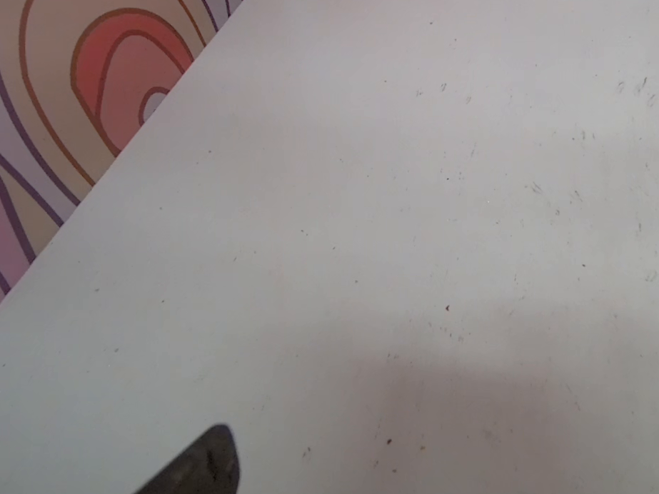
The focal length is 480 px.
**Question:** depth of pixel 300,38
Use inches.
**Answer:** Roughly 12.5 in.

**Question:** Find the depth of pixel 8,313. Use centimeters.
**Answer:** Depth: 26.2 cm.

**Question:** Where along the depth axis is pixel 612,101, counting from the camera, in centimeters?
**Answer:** Pixel 612,101 sits about 20.6 cm away.

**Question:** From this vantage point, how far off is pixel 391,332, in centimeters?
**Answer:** Roughly 18.9 cm from the viewpoint.

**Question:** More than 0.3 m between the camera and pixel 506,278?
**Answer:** no

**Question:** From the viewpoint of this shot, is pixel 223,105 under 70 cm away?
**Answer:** yes

